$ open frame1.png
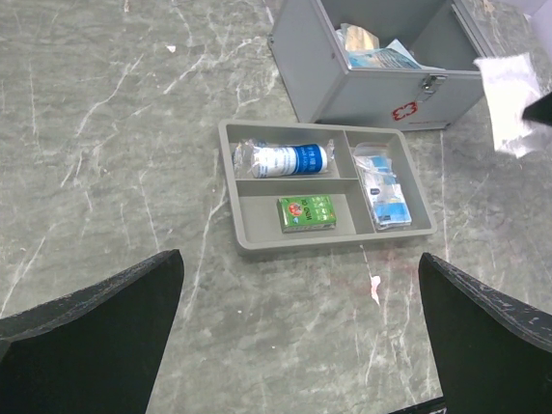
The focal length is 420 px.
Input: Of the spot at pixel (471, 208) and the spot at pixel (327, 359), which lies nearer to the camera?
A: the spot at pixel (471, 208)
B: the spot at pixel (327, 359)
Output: B: the spot at pixel (327, 359)
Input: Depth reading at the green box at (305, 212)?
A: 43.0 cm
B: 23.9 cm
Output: A: 43.0 cm
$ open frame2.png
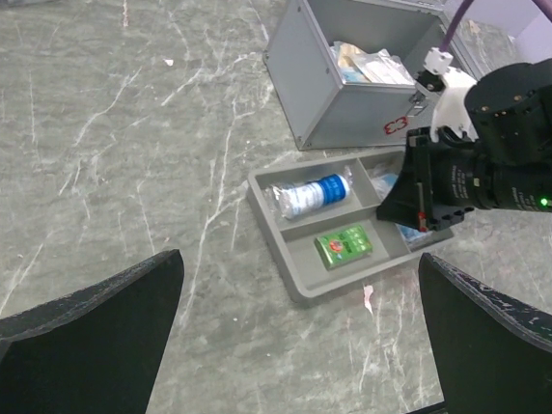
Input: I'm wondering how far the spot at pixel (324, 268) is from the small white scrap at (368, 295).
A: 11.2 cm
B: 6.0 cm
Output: B: 6.0 cm
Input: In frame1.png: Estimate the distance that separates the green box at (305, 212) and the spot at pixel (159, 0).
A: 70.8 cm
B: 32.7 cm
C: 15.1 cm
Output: B: 32.7 cm
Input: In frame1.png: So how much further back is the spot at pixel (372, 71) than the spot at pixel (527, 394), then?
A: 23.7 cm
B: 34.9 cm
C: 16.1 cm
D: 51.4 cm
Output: B: 34.9 cm
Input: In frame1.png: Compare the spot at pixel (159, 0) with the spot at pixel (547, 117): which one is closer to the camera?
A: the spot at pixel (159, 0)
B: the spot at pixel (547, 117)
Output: B: the spot at pixel (547, 117)
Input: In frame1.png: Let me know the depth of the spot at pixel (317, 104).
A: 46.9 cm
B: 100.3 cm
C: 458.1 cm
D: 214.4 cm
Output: A: 46.9 cm
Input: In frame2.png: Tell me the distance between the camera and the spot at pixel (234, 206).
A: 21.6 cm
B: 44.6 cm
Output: B: 44.6 cm
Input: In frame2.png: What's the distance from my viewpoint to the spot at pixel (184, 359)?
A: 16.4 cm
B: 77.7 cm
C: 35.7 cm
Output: C: 35.7 cm
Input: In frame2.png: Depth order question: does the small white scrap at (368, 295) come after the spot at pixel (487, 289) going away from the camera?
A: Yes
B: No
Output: A: Yes
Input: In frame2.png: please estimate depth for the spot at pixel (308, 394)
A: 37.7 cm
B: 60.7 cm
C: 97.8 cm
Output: A: 37.7 cm
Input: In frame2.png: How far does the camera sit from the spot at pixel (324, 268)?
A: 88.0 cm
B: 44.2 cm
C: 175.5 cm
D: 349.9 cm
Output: B: 44.2 cm
